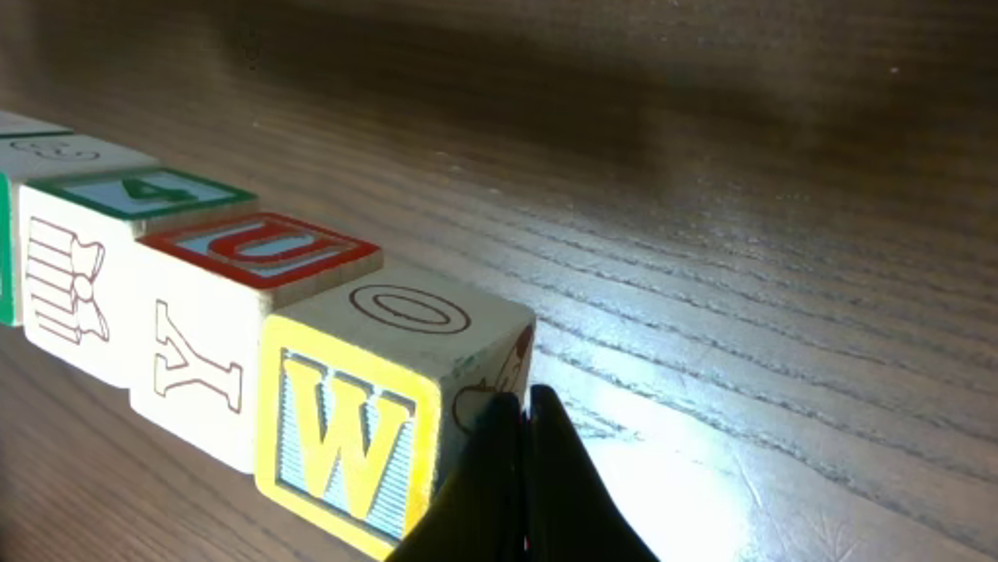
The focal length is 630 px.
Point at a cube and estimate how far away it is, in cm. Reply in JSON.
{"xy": [390, 356], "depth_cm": 8.4}
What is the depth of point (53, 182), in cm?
12.3
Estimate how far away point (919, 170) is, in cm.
13.3
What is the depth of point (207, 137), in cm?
22.1
